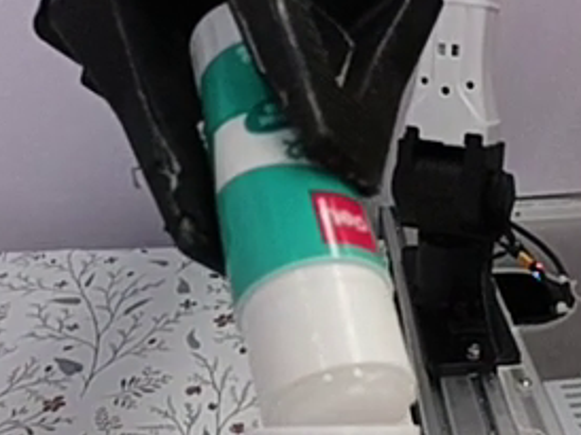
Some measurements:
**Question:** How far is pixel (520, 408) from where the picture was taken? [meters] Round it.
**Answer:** The camera is separated from pixel (520, 408) by 0.46 meters.

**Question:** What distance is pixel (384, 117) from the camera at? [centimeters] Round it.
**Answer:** From the lens, pixel (384, 117) is about 12 centimeters away.

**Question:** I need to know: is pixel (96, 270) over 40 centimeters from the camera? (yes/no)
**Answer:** yes

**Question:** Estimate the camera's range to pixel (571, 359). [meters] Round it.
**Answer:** From the viewpoint of this photo, pixel (571, 359) is 0.50 meters away.

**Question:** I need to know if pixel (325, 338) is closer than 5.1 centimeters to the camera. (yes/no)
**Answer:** no

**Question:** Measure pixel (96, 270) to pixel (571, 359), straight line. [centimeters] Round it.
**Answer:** Pixel (96, 270) and pixel (571, 359) sit about 45 centimeters from each other.

